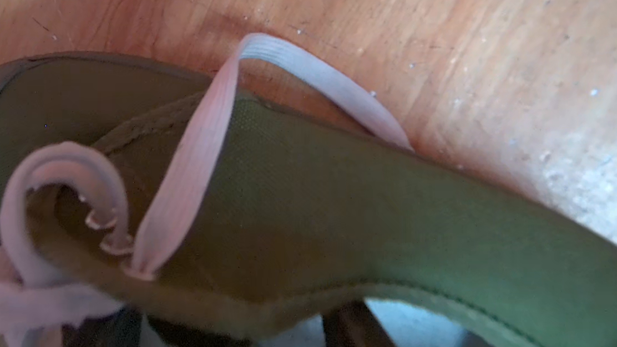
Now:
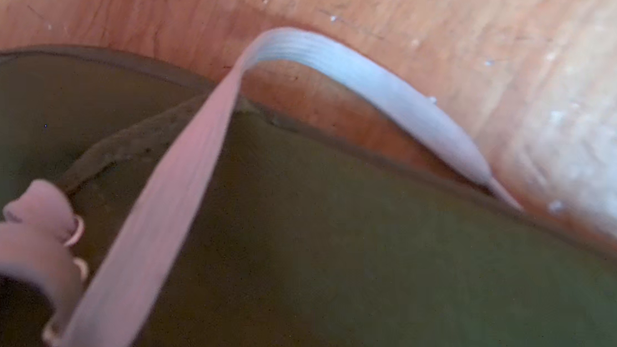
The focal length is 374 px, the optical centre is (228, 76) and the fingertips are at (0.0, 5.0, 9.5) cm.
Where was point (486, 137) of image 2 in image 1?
[411, 120]
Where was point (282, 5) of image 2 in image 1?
[259, 21]
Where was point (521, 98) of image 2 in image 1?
[434, 91]
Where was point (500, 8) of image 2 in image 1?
[419, 25]
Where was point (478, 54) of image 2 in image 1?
[404, 58]
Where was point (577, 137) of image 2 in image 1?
[472, 118]
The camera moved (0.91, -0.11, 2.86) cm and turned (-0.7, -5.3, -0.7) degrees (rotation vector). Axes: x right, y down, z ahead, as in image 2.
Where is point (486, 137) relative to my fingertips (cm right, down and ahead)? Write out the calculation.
Match in image 1: (411, 120)
Lens distortion: small
With the camera's turn undone = (411, 120) rotated by (0.7, 5.3, 0.7) degrees = (455, 120)
Disparity in x = 455 - 486 = -31 px
Pixels from centre = 455 - 228 = 227 px
Depth = (focal length · move right - pixels from centre · move ahead) / disparity = (374 · 0.91 - 227 · 2.86) / (-31) = (340.34 - 649.22) / (-31) = -308.88 / (-31) = 10.0 cm
Right of the camera = (x - centre x) · depth / focal length = (486 - 228) · 10.0 / 374 = 6.9 cm
Down from the camera = (y - centre y) · depth / focal length = (137 - 76) · 10.0 / 374 = 1.6 cm
Offset = (right, down, depth) - fingertips = (6.9, 1.6, 10.0) - (0.0, 5.0, 9.5) = (6.9, -3.4, 0.5) cm
Between the fingers? no
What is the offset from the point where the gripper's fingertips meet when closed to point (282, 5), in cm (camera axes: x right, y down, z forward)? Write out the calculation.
Match in image 1: (259, 21)
Lens distortion: small
With the camera's turn undone = (259, 21) rotated by (0.7, 5.3, 0.7) degrees = (295, 16)
Disparity in x = 295 - 282 = 13 px
Pixels from centre = 295 - 228 = 67 px
Depth = (focal length · move right - pixels from centre · move ahead) / disparity = (374 · 0.91 - 67 · 2.86) / 13 = (340.34 - 191.62) / 13 = 148.72 / 13 = 11.4 cm
Right of the camera ≈ 1.6 cm
Down from the camera ≈ -2.0 cm
Offset = (right, down, depth) - fingertips = (1.6, -2.0, 11.4) - (0.0, 5.0, 9.5) = (1.6, -7.0, 1.9) cm
Between the fingers? no
